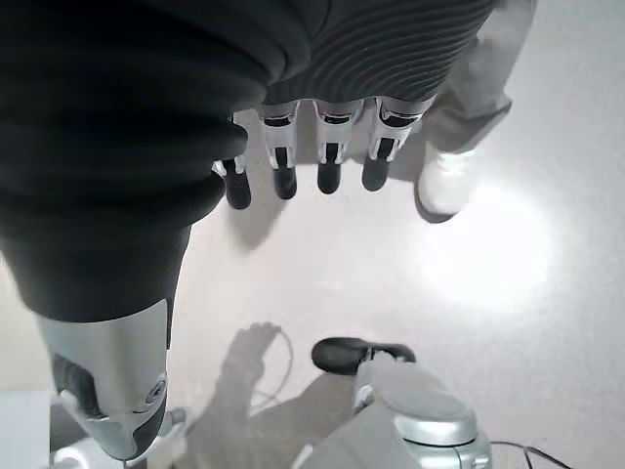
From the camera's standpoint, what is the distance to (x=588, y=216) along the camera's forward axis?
45.1cm

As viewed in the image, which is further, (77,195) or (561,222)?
(561,222)

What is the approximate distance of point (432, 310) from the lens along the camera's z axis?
20.05 inches

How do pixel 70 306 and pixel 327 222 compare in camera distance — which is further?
pixel 327 222

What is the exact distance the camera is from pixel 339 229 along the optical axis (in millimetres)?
593

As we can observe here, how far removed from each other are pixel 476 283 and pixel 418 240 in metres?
0.114

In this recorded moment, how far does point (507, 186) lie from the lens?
500 millimetres

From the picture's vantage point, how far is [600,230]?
17.41 inches

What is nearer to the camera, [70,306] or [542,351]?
[70,306]

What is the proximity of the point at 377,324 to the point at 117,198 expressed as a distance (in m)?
0.540

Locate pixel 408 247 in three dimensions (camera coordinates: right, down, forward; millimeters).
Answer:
(184, 17, 543)

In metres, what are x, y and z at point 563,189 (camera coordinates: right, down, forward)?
(0.402, -0.077, 0.468)

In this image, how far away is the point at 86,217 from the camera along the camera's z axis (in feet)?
0.135

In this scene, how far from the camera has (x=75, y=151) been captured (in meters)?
0.037

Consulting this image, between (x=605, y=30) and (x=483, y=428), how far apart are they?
0.680 meters

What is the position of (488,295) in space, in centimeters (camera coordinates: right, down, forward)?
(29.1, 9.2, 48.2)

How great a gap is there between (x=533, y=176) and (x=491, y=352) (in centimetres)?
29.0

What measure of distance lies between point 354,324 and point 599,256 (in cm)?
38.4

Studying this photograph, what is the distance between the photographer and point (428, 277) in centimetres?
52.2

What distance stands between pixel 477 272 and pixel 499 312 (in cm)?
6.8

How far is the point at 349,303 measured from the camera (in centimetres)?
55.9
